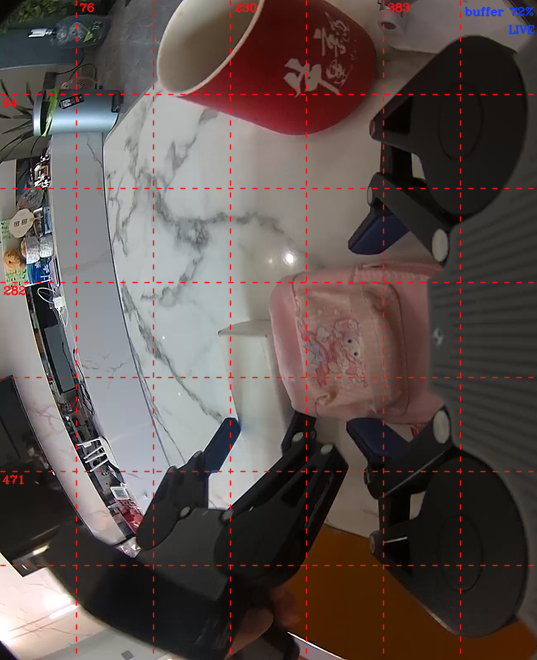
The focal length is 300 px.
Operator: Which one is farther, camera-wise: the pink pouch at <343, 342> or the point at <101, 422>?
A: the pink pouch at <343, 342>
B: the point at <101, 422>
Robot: B
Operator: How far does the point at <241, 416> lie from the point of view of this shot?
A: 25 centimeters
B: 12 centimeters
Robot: A
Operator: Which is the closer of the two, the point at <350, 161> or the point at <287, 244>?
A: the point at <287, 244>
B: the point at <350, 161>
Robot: B
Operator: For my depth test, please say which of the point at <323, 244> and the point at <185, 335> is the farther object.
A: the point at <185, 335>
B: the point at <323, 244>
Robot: A
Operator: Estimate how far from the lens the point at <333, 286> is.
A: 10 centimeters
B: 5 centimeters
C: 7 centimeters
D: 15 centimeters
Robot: D
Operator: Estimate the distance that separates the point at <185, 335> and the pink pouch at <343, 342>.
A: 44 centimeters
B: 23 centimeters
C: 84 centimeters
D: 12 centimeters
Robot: B
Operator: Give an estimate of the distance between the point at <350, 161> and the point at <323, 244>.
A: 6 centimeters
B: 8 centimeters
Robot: A
